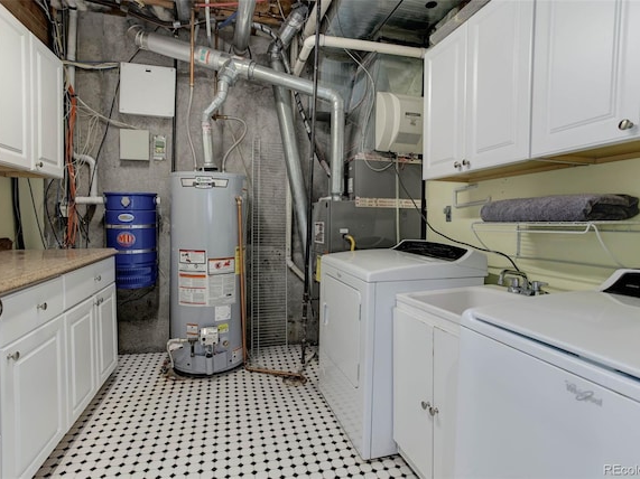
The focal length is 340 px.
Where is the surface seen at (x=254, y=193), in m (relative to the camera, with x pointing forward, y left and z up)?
(3.12, 0.59, 0.42)

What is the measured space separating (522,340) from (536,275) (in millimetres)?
1022

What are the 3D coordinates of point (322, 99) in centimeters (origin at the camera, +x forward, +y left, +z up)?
(277, -2, 113)

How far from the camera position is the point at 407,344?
158 centimetres

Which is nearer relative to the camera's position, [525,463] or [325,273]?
[525,463]

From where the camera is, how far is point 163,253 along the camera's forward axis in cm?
300

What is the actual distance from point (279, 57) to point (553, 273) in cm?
267

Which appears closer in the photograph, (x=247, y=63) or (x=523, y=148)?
(x=523, y=148)

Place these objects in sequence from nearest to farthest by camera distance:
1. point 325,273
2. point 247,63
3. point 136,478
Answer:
point 136,478
point 325,273
point 247,63

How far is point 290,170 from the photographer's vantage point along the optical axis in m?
3.00

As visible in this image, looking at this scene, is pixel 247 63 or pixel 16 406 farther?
pixel 247 63

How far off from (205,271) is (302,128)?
161 cm

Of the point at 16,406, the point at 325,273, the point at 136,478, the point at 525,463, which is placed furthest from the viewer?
the point at 325,273

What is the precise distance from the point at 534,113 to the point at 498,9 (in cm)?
52

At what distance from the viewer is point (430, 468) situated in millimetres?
1441

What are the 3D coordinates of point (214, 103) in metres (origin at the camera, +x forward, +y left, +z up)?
(2.68, 0.82, 1.06)

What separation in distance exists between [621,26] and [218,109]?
2463 mm

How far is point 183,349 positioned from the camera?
2.57 meters

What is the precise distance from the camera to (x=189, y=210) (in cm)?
252

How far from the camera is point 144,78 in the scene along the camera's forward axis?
282cm

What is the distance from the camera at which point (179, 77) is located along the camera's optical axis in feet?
9.67

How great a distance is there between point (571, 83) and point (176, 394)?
8.78 ft

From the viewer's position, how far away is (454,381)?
130 cm
